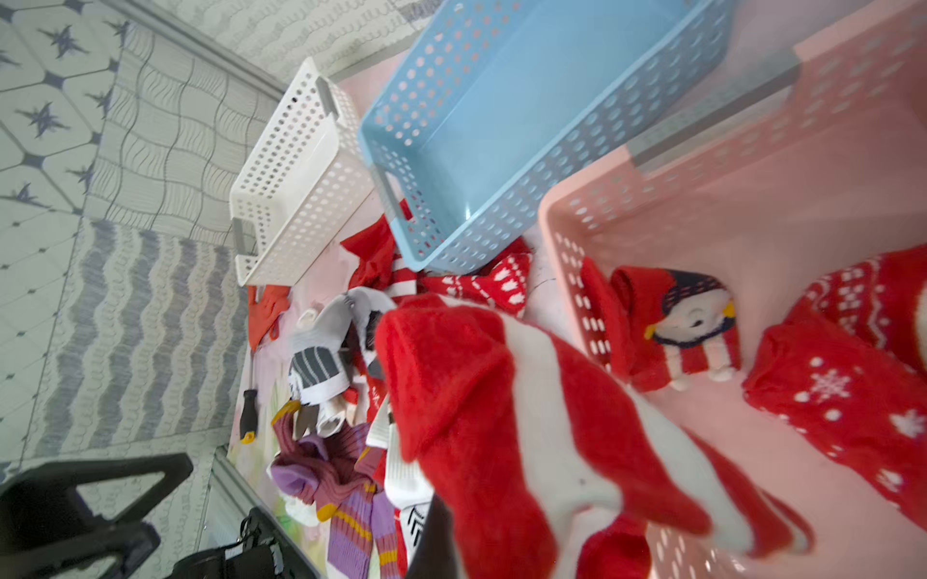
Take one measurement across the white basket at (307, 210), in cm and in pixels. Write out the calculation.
Physical size ≈ 31.3 cm
Edge pixels: (244, 285), (351, 102)
Size in pixels = √((351 - 244)² + (285 - 102)²) = 212 px
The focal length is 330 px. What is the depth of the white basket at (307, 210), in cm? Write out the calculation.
Depth = focal length · physical size / size in pixels = 330 · 31.3 / 212 = 48.7 cm
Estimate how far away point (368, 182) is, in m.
0.464
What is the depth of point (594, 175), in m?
0.208
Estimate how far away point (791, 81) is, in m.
0.165
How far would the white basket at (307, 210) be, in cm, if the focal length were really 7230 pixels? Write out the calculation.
Depth = focal length · physical size / size in pixels = 7230 · 31.3 / 212 = 1067.4 cm
